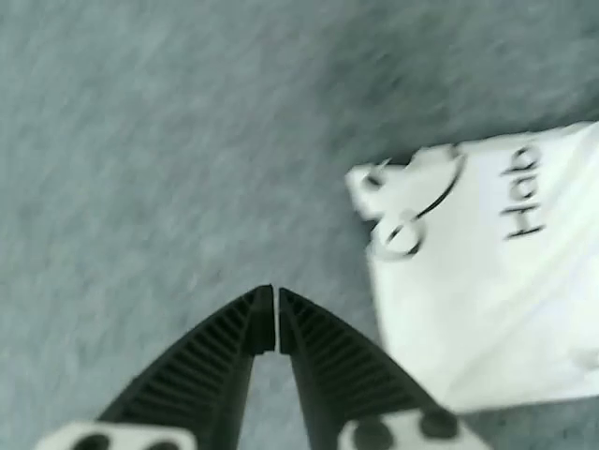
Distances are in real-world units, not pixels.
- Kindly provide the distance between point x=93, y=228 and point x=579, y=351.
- 308 mm
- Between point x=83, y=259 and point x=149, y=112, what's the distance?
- 103 mm
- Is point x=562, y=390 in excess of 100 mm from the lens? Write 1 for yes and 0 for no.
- 1
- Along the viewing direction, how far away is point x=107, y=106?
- 270 mm
